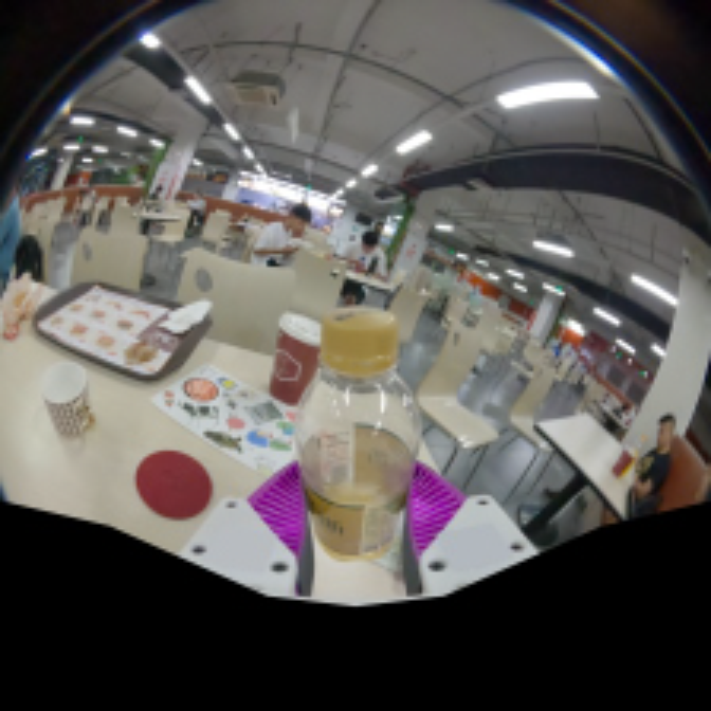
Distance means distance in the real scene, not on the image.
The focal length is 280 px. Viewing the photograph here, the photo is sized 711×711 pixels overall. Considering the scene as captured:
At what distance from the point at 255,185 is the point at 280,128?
223.5cm

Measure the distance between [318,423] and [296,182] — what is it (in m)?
8.650

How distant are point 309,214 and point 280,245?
38.2 cm

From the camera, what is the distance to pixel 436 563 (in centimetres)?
6.1

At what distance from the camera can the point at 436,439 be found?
77.97 inches

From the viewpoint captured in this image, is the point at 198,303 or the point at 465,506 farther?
the point at 198,303

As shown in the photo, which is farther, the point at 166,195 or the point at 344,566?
the point at 166,195

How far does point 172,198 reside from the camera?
4.798m

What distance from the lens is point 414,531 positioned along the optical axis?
0.079 meters

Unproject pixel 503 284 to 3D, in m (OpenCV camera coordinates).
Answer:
(4.487, -2.152, 7.504)

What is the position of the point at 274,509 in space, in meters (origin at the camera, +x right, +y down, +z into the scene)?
(-0.032, 0.060, 0.091)

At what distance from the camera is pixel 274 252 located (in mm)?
2195

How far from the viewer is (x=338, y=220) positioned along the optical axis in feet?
24.512

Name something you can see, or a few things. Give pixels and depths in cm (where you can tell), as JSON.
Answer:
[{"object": "small white cup", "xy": [68, 401]}, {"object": "tray", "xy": [112, 328]}, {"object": "red cup", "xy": [296, 360], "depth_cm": 39.6}, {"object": "patterned coaster", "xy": [176, 484], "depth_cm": 21.9}, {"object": "bench", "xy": [192, 445], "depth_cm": 27.6}, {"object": "bottle", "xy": [360, 430], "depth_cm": 9.2}]

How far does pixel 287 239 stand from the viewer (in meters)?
2.298

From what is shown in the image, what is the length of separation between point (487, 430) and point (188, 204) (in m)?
6.614

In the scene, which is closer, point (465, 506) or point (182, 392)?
point (465, 506)

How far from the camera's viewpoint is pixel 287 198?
7013mm
